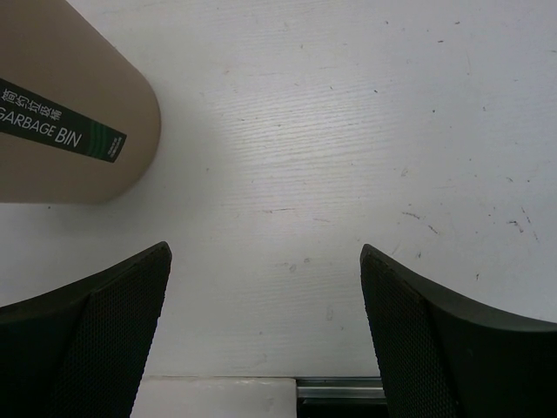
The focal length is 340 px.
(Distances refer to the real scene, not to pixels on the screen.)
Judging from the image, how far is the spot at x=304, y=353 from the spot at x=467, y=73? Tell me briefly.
Around 11.6 in, point to point.
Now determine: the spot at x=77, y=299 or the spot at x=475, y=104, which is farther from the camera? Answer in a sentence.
The spot at x=475, y=104 is farther.
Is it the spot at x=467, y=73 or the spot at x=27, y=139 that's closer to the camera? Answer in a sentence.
It looks like the spot at x=27, y=139 is nearer.
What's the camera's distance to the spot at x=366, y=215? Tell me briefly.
Approximately 12.3 in.
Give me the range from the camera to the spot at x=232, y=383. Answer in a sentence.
I'd estimate 12.6 in.
